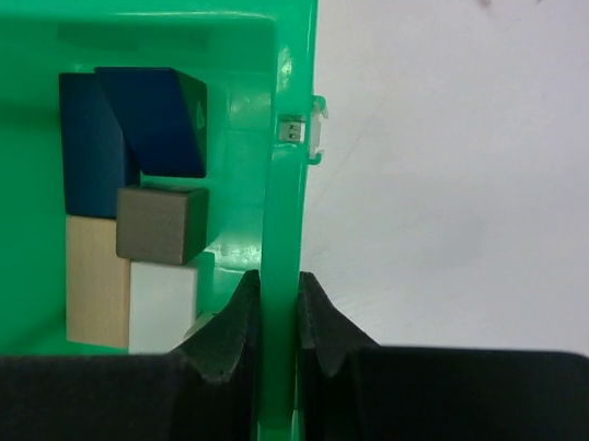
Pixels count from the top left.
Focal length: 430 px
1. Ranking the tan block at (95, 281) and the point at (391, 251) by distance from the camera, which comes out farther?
The point at (391, 251) is more distant.
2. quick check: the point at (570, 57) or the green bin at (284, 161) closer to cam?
Pretty sure it's the green bin at (284, 161).
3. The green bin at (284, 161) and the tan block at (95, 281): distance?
approx 137 mm
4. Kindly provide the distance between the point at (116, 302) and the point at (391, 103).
Estimated: 201 mm.
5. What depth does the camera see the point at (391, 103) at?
278 mm or so.
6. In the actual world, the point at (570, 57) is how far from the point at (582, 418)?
350 mm or so.
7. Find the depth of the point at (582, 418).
Estimated at 32 mm.
